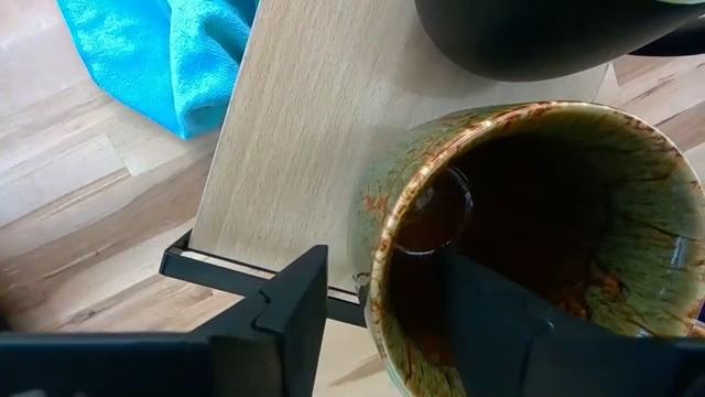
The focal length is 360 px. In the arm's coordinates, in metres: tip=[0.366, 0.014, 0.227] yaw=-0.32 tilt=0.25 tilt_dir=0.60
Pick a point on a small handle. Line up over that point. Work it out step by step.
Small handle: at (681, 43)
Spot straight below the gripper: (347, 208)
Gap right in the picture ≈ 0.143 m
Gap up in the picture ≈ 0.080 m
Picture right, in the arm's axes = (cos(yaw), sin(yaw)) = (cos(-0.32), sin(-0.32)) = (0.949, -0.315)
Picture up, in the arm's axes = (-sin(yaw), cos(yaw)) = (0.315, 0.949)
Move = gap right * picture right + gap up * picture up = 0.143 * (0.949, -0.315) + 0.080 * (0.315, 0.949) = (0.161, 0.031) m
Goal = tip + move = (0.366, 0.014) + (0.161, 0.031) = (0.527, 0.045) m
Length of the move = sqrt(0.161^2 + 0.031^2) = 0.164 m
Lined up before moving (within 0.02 m)? 0.164 >= 0.02, so no
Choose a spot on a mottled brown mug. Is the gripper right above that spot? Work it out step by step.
Mottled brown mug: at (632, 237)
Spot straight below the gripper: (347, 208)
Gap right in the picture ≈ 0.066 m
Gap up in the picture ≈ 0.010 m, after correcting for the viewing angle (in raw pixels, the point is below the landing spot)
Picture right, in the arm's axes = (cos(yaw), sin(yaw)) = (cos(-0.32), sin(-0.32)) = (0.949, -0.315)
Picture up, in the arm's axes = (-sin(yaw), cos(yaw)) = (0.315, 0.949)
Move = gap right * picture right + gap up * picture up = 0.066 * (0.949, -0.315) + 0.010 * (0.315, 0.949) = (0.066, -0.011) m
Goal = tip + move = (0.366, 0.014) + (0.066, -0.011) = (0.432, 0.003) m
Length of the move = sqrt(0.066^2 + (-0.011)^2) = 0.067 m
Lined up (within 0.02 m)? 0.067 >= 0.02, so no
